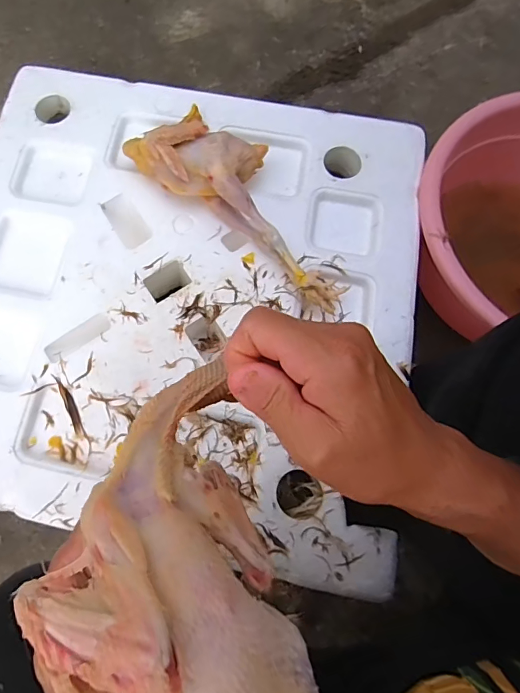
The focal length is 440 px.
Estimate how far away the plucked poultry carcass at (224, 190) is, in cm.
57.0
